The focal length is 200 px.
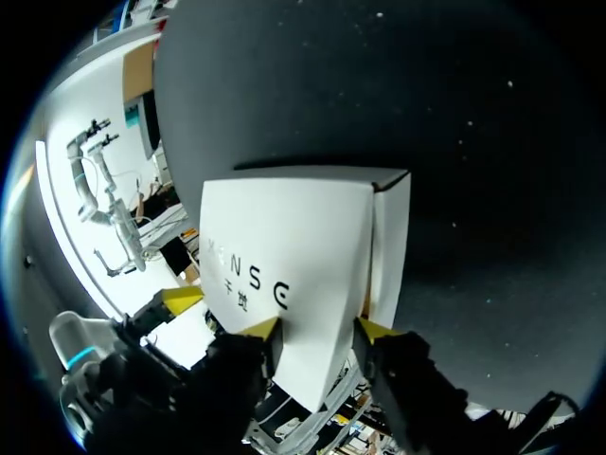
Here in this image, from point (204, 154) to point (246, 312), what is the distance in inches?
9.80

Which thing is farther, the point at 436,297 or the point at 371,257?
the point at 436,297

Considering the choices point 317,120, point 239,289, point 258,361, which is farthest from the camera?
point 239,289

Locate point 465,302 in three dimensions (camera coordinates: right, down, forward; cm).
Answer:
(10.0, 4.0, 10.1)

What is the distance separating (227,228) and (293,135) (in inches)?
3.48

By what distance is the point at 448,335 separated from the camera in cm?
12.3

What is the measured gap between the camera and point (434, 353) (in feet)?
0.472

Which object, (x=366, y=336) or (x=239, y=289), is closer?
(x=366, y=336)

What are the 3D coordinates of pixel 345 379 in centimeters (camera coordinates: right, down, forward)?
(14.9, 71.2, 85.2)

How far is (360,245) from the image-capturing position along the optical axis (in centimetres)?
8.0

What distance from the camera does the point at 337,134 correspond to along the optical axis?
0.106 meters

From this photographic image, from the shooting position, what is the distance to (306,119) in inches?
4.48

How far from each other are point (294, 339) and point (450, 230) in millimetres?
109

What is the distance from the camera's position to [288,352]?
0.370 ft

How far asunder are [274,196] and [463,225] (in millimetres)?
105

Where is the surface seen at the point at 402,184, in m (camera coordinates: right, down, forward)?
(0.041, -0.028, 0.085)

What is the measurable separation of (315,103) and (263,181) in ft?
0.197

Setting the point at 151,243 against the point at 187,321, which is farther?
the point at 187,321

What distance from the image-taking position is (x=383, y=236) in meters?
0.080

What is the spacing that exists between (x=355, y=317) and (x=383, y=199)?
0.062 meters

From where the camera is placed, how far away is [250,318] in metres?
0.138

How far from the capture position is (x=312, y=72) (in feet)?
0.291

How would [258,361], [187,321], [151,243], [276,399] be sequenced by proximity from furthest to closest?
[187,321] → [151,243] → [276,399] → [258,361]
